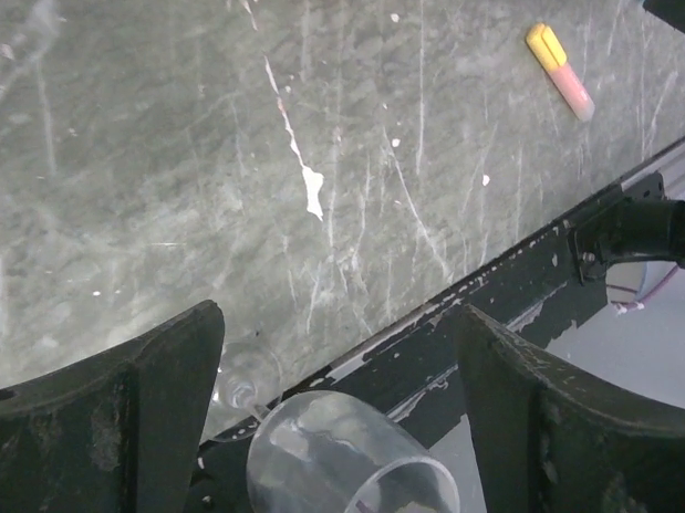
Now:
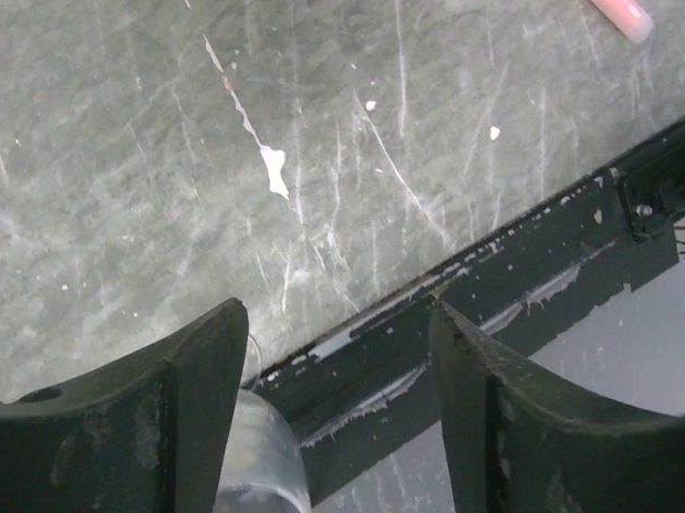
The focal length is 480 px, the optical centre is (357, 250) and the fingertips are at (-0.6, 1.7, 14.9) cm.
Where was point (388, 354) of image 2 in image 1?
[394, 378]
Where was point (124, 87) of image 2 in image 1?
[187, 93]
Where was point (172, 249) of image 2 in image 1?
[211, 260]
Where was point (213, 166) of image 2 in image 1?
[259, 180]
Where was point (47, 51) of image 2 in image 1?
[117, 45]
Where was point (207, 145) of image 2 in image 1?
[256, 159]
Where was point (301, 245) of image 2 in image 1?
[329, 267]
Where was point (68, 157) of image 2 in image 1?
[122, 154]
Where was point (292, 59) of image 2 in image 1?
[337, 91]
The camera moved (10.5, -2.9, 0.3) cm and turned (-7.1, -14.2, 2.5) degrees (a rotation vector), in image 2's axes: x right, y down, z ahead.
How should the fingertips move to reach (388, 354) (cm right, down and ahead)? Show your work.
Same point in image 1: (394, 378)
Lens distortion: small
Without the rotation = (394, 378) rotated by (7.1, 14.2, -2.5) degrees = (521, 316)
Shift in x = 521 - 388 = 133 px
Pixels from centre = 521 - 357 = 164 px
Depth = (focal length × move right - pixels from centre × move ahead) / shift = (480 × 10.5 - 164 × 0.3) / 133 = (5040 - 49.2) / 133 = 4990.8 / 133 = 37.5 cm
Right of the camera = (x - centre x) × depth / focal length = (388 - 357) × 37.5 / 480 = 2.4 cm
Down from the camera = (y - centre y) × depth / focal length = (354 - 250) × 37.5 / 480 = 8.1 cm
From the fingertips = (right, down, depth) - fingertips = (2.4, 8.1, 37.5) - (-0.6, 1.7, 14.9) = (3.0, 6.4, 22.6) cm
Is that point where the fingertips would close? no
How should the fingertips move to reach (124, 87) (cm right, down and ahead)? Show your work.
Same point in image 1: (187, 93)
Lens distortion: small
Without the rotation = (187, 93) rotated by (7.1, 14.2, -2.5) degrees = (300, 40)
Shift in x = 300 - 124 = 176 px
Pixels from centre = 300 - 357 = -57 px
Depth = (focal length × move right - pixels from centre × move ahead) / shift = (480 × 10.5 - (-57) × 0.3) / 176 = (5040 - (-17.1)) / 176 = 5057.1 / 176 = 28.7 cm
Right of the camera ≈ -14.1 cm
Down from the camera ≈ -9.9 cm
From the fingertips = (right, down, depth) - fingertips = (-14.1, -9.9, 28.7) - (-0.6, 1.7, 14.9) = (-13.5, -11.6, 13.8) cm
Is that point where the fingertips would close? no
